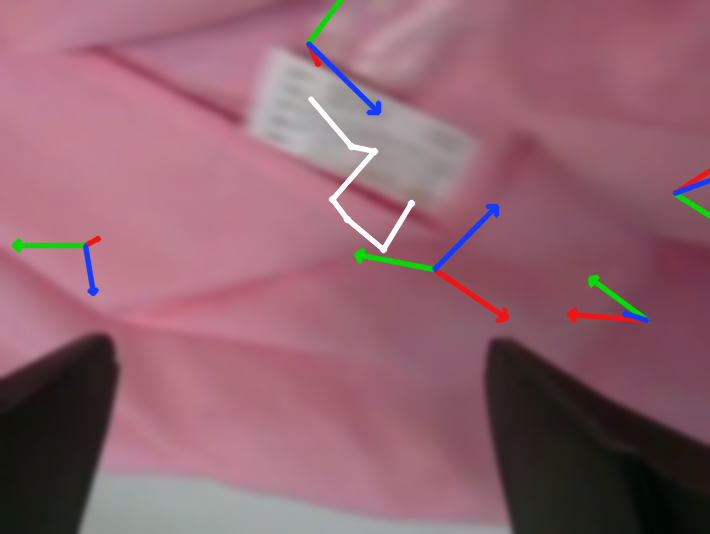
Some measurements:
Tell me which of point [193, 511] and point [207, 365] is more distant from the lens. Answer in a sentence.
Point [193, 511] sits farther back.
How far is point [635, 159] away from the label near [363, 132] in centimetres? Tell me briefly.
Around 8.2 cm, point to point.
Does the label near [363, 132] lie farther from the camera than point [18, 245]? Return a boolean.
false
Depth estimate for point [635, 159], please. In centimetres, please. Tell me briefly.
Around 21.1 cm.
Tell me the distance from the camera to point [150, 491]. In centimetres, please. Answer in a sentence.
It's 32.1 cm away.
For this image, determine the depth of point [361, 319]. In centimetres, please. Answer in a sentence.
The camera is 25.3 cm from point [361, 319].
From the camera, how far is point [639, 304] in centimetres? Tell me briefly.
Depth: 23.5 cm.
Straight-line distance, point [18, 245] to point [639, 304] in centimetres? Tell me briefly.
Estimated: 23.0 cm.
